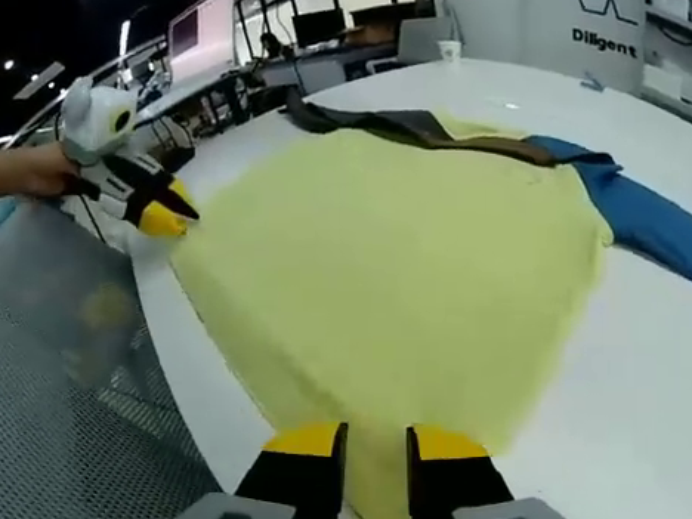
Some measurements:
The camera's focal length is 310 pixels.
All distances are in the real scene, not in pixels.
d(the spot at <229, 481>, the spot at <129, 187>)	0.274 metres
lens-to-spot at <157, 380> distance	0.178 metres
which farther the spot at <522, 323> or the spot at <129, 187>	The spot at <129, 187>
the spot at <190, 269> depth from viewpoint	0.257 metres
